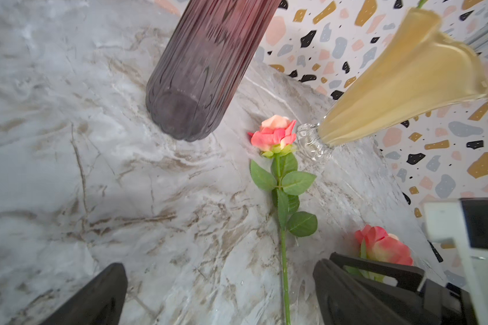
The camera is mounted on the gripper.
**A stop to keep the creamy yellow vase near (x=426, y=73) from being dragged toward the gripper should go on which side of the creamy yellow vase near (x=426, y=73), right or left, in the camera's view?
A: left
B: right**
A

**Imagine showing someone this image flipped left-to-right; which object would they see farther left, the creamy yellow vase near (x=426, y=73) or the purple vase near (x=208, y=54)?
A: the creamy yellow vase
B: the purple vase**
A

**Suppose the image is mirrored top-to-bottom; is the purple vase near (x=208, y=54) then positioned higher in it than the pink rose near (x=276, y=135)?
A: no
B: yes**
A

